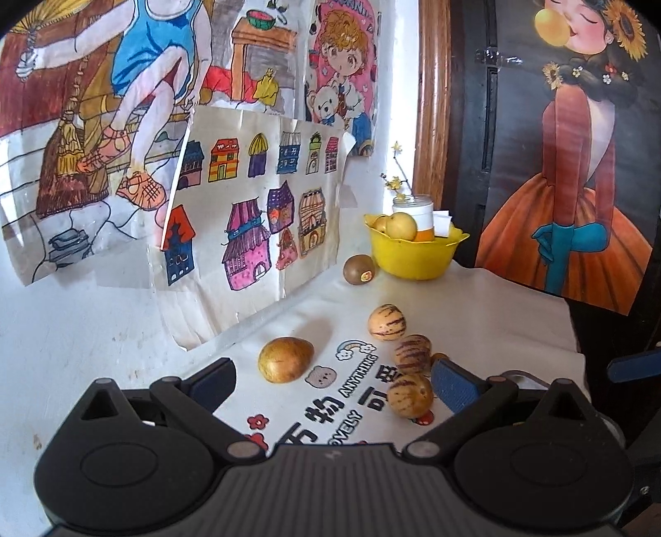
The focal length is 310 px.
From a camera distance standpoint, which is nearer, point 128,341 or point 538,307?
point 128,341

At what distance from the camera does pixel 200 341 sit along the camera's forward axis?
313mm

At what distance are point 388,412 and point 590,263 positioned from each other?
0.830m

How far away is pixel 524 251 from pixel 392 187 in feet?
1.626

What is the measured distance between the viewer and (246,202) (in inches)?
13.90

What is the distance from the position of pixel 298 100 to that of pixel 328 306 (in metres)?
0.329

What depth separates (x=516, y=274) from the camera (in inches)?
32.67

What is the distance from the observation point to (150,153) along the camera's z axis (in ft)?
0.747

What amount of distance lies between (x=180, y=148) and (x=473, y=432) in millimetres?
316

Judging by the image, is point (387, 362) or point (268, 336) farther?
point (268, 336)

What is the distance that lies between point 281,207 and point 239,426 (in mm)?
279

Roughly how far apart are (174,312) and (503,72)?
965mm

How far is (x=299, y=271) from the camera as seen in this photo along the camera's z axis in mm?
480

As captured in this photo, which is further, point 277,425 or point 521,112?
point 521,112

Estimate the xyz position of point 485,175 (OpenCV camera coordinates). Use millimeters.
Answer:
(442, -324, 771)

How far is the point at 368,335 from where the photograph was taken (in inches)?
17.41

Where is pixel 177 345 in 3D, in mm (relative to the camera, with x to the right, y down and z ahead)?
(-163, 61, 289)

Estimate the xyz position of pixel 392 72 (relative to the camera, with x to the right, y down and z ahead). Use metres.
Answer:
(0.139, -0.503, 0.584)

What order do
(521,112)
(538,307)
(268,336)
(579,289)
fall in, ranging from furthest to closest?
1. (579,289)
2. (521,112)
3. (538,307)
4. (268,336)

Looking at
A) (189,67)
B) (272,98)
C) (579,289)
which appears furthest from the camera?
(579,289)

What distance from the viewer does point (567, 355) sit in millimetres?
378

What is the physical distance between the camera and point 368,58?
0.480m

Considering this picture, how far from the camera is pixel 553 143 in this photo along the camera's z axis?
0.623 metres
